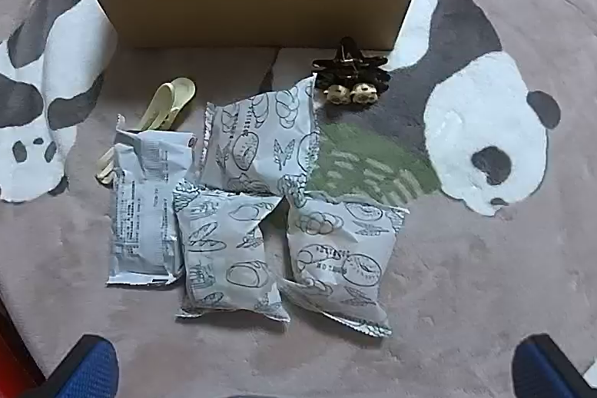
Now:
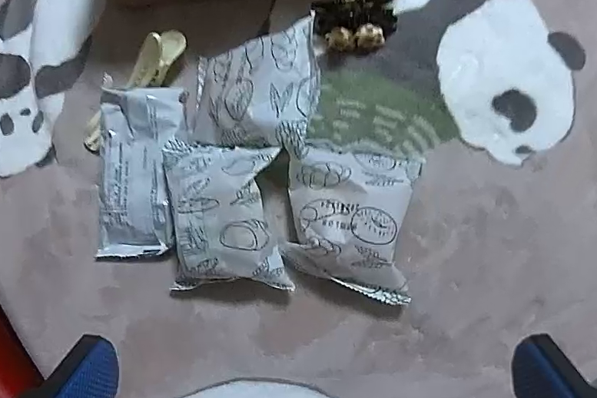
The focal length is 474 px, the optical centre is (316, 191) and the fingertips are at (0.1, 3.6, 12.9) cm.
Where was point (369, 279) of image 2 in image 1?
[355, 314]
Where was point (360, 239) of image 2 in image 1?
[349, 281]
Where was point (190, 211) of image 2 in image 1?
[199, 250]
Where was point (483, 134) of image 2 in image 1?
[462, 186]
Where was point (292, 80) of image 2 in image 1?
[293, 136]
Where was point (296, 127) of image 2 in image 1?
[297, 181]
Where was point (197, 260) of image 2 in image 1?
[204, 293]
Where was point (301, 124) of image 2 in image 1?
[301, 178]
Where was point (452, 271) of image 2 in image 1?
[428, 307]
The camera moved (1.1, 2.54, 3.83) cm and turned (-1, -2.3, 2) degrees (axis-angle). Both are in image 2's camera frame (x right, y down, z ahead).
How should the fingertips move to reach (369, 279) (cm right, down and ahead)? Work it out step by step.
In image 1: (355, 314)
Lens distortion: small
Corrected for the turn = (355, 314) rotated by (1, 2.3, -2) degrees = (378, 304)
Disparity in y = 304 − 279 = 25 px
Pixels from centre = 304 − 191 = 113 px
Depth = (focal length × move down − pixels from centre × move ahead) ÷ disparity = (474 × 2.54 − 113 × 3.83) ÷ 25 = (1203.96 − 432.79) ÷ 25 = 771.17 ÷ 25 = 30.8 cm
Right of the camera = (x − centre x) × depth ÷ focal length = (369 − 316) × 30.8 ÷ 474 = 3.4 cm
Down from the camera = (y − centre y) × depth ÷ focal length = (279 − 191) × 30.8 ÷ 474 = 5.7 cm
From the fingertips = (right, down, depth) − fingertips = (3.4, 5.7, 30.8) − (0.1, 3.6, 12.9) = (3.3, 2.1, 17.9) cm
Would closing now pinch that exact spot? no
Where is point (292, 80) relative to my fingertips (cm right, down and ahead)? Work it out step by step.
In image 1: (293, 136)
Lens distortion: small
Corrected for the turn = (293, 136) rotated by (1, 2.3, -2) degrees = (310, 128)
Disparity in y = 128 − 80 = 48 px
Pixels from centre = 128 − 191 = -63 px
Depth = (focal length × move down − pixels from centre × move ahead) ÷ disparity = (474 × 2.54 − (-63) × 3.83) ÷ 48 = (1203.96 − (-241.29)) ÷ 48 = 1445.25 ÷ 48 = 30.1 cm
Right of the camera ≈ -1.5 cm
Down from the camera ≈ -7.2 cm
From the fingertips = (right, down, depth) − fingertips = (-1.5, -7.2, 30.1) − (0.1, 3.6, 12.9) = (-1.6, -10.8, 17.2) cm
Would closing now pinch that exact spot? no
